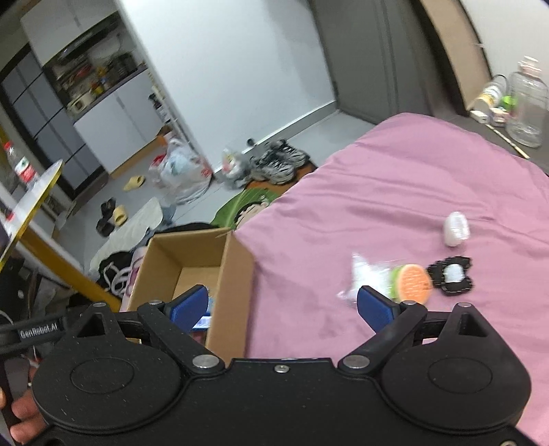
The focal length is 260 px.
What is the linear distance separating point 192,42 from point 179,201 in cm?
84.3

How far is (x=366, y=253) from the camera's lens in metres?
0.353

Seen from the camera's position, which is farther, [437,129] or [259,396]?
[437,129]

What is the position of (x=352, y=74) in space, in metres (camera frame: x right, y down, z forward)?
(0.390, -0.848, 1.223)

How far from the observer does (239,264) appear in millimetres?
338

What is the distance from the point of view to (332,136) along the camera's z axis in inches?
53.63

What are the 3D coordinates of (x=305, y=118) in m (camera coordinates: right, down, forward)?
(0.137, -0.651, 1.453)

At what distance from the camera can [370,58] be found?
3.385 ft

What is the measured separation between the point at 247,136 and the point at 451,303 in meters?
1.297

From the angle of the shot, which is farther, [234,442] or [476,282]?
[476,282]

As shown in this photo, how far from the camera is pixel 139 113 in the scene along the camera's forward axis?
186.1 centimetres

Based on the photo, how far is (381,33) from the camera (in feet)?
2.815

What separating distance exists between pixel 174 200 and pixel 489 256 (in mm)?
1494

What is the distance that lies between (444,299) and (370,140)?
1.179 feet

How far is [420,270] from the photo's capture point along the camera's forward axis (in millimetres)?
281

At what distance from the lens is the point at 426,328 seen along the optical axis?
7.8 centimetres

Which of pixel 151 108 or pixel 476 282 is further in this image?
pixel 151 108

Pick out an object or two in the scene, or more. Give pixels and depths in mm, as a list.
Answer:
- pink bedsheet [395, 178]: 412 mm
- burger plush [412, 283]: 271 mm
